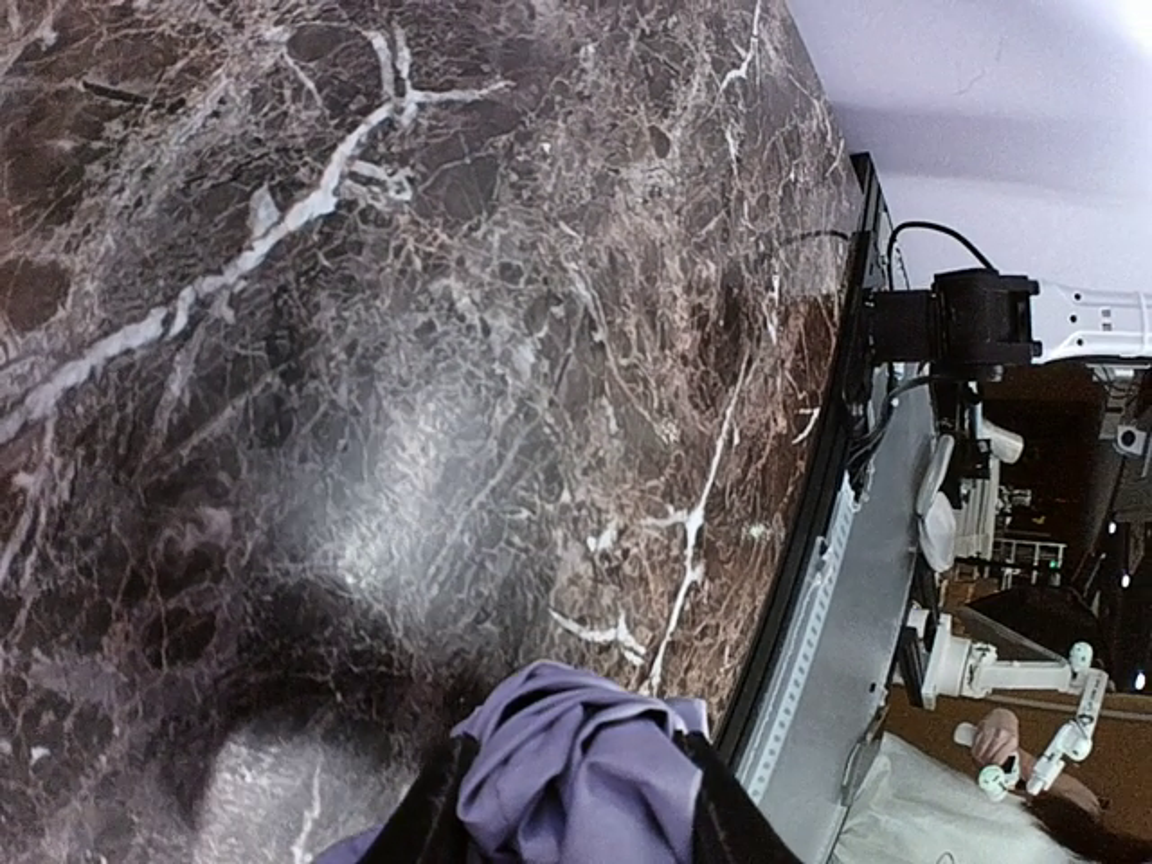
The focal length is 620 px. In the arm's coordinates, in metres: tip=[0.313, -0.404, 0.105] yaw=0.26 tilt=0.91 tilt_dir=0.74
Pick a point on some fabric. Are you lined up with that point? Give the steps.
Fabric: at (582, 778)
Going straight down, the gripper lands at: (327, 632)
Error right in the picture ~ -0.016 m (as if seen from straight overhead; perspective puts the point's pixel right of the landing spot)
Error up in the picture ~ 0.010 m (as if seen from straight overhead; perspective puts the point's pixel below the landing spot)
Picture right, in the arm's axes = (cos(yaw), sin(yaw)) = (cos(0.26), sin(0.26)) = (0.966, 0.257)
Picture up, in the arm's axes = (-sin(yaw), cos(yaw)) = (-0.257, 0.966)
Move = error right * picture right + error up * picture up = -0.016 * (0.966, 0.257) + 0.010 * (-0.257, 0.966) = (-0.018, 0.006) m
Goal = tip + move = (0.313, -0.404) + (-0.018, 0.006) = (0.295, -0.398) m
Distance to move = sqrt((-0.018)**2 + 0.006**2) = 0.019 m
Lined up (within 0.02 m)? 0.019 < 0.02, so yes
